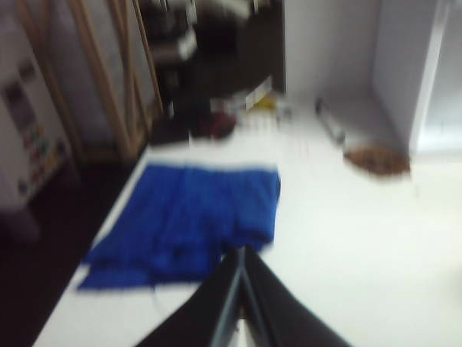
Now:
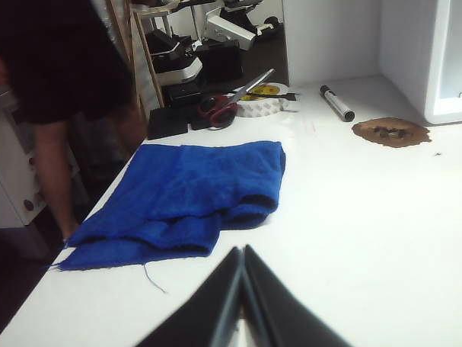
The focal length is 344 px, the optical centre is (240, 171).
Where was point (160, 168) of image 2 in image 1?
[164, 190]
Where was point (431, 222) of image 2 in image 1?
[405, 261]
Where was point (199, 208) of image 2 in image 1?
[203, 238]
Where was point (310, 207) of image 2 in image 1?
[302, 239]
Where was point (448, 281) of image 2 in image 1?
[415, 319]
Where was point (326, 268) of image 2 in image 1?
[314, 301]
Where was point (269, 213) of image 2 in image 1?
[265, 246]
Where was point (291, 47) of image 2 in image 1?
[289, 61]
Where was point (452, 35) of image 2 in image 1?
[439, 76]
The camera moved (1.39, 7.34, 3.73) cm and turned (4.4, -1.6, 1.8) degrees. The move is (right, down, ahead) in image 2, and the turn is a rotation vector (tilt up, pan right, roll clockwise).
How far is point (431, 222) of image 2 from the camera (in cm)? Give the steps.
Match in image 1: (405, 261)
Lens distortion: small
With the camera's turn undone = (405, 261) rotated by (-4.4, 1.6, -1.8) degrees = (424, 286)
Parallax in y = 286 - 222 = 64 px
Pixels from centre = 286 - 171 = 115 px
Depth = (focal length * move down - pixels from centre * move ahead) / parallax = (344 * 7.34 - 115 * 3.73) / 64 = (2524.96 - 428.95) / 64 = 2096.01 / 64 = 32.8 cm
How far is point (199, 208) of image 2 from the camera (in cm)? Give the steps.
Match in image 1: (203, 238)
Lens distortion: small
With the camera's turn undone = (203, 238) rotated by (-4.4, 1.6, -1.8) degrees = (215, 267)
Parallax in y = 267 - 208 = 59 px
Pixels from centre = 267 - 171 = 96 px
Depth = (focal length * move down - pixels from centre * move ahead) / parallax = (344 * 7.34 - 96 * 3.73) / 59 = (2524.96 - 358.08) / 59 = 2166.88 / 59 = 36.7 cm
